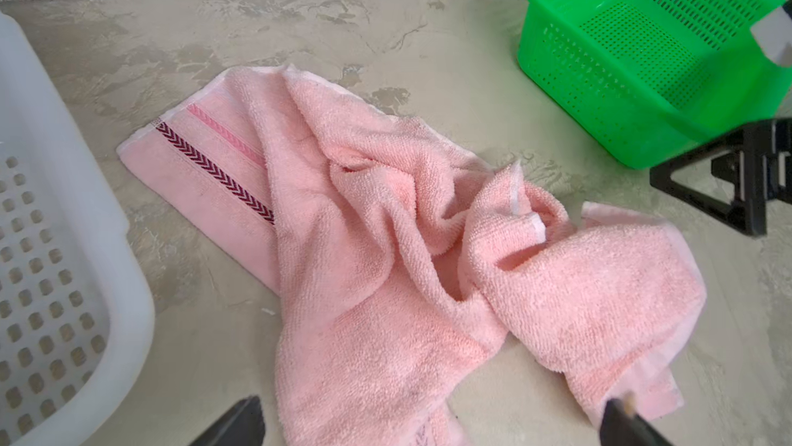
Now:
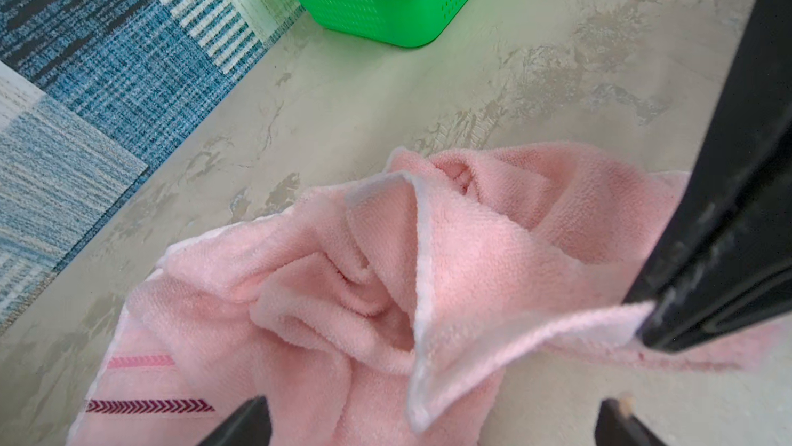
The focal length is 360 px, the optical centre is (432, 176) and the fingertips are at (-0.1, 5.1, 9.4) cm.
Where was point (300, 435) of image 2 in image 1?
[335, 290]
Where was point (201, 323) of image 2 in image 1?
[293, 147]
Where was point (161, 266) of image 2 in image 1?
[282, 75]
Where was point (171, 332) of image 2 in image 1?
[274, 137]
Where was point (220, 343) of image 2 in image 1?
[303, 177]
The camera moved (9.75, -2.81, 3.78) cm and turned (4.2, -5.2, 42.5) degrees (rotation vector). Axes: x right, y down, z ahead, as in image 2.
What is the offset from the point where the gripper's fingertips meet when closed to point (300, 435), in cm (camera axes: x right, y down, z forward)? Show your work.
Match in image 1: (335, 290)
Lens distortion: small
Without the rotation = (335, 290) rotated by (-4.2, 5.2, -42.5) degrees = (477, 342)
Parallax in x = 477 - 300 = 177 px
Pixels from centre = 477 - 432 = 45 px
Depth = (focal length * move right - pixels from centre * move ahead) / parallax = (360 * 9.75 - 45 * 3.78) / 177 = (3510 - 170.1) / 177 = 3339.9 / 177 = 18.9 cm
Right of the camera ~ -7.0 cm
Down from the camera ~ 12.7 cm
Offset = (right, down, depth) - fingertips = (-7.0, 12.7, 18.9) - (-0.1, 5.1, 9.4) = (-6.9, 7.6, 9.5) cm
Between the fingers? no
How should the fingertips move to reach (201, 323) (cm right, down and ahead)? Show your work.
Match in image 1: (293, 147)
Lens distortion: small
Without the rotation = (293, 147) rotated by (-4.2, 5.2, -42.5) degrees = (351, 259)
Parallax in x = 351 - 201 = 150 px
Pixels from centre = 351 - 432 = -81 px
Depth = (focal length * move right - pixels from centre * move ahead) / parallax = (360 * 9.75 - (-81) * 3.78) / 150 = (3510 - (-306.18)) / 150 = 3816.18 / 150 = 25.4 cm
Right of the camera ~ -16.3 cm
Down from the camera ~ 9.8 cm
Offset = (right, down, depth) - fingertips = (-16.3, 9.8, 25.4) - (-0.1, 5.1, 9.4) = (-16.2, 4.7, 16.0) cm
Between the fingers? no
